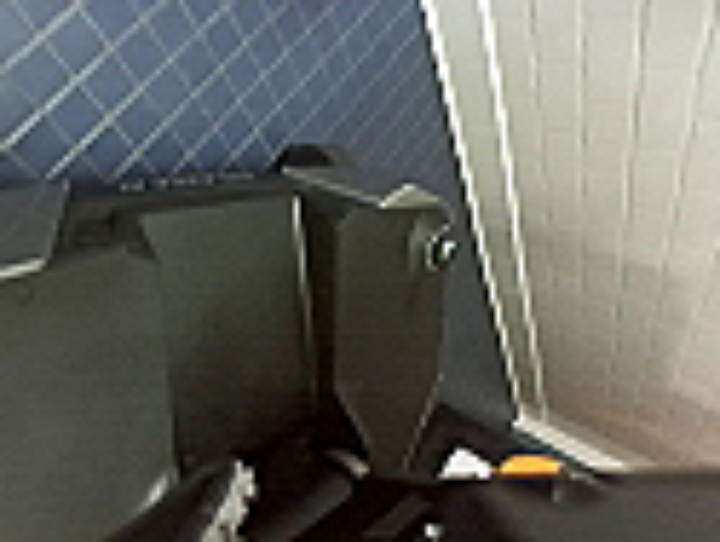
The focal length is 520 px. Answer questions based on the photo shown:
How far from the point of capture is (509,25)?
0.880m

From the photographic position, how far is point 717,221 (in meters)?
0.842

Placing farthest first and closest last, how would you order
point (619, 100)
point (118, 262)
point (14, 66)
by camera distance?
point (619, 100)
point (14, 66)
point (118, 262)

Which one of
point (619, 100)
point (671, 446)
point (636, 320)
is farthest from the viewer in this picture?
point (671, 446)

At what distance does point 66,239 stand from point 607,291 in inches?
39.61

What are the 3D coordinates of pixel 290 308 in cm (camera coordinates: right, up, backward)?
(-7.1, -3.8, -51.9)

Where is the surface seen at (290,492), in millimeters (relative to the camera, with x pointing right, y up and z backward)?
(-64, -205, -467)

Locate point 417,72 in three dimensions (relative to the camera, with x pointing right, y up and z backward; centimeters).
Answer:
(10.3, 36.6, -97.9)

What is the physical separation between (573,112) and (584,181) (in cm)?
13.0

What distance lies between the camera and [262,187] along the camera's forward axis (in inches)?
20.11

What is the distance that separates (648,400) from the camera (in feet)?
4.003

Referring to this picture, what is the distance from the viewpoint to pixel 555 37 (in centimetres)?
84.9

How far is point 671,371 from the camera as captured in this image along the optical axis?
1099 mm

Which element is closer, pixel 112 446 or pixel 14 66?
pixel 112 446

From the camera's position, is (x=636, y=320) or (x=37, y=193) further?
(x=636, y=320)

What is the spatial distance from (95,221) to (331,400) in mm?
301

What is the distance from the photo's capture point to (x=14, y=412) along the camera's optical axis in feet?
0.968

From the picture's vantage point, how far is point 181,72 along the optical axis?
24.23 inches

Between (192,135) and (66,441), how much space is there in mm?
438

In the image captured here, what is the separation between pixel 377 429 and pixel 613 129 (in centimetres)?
62.1

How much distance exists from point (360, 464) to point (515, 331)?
0.966 metres

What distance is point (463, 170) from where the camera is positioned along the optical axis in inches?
45.74
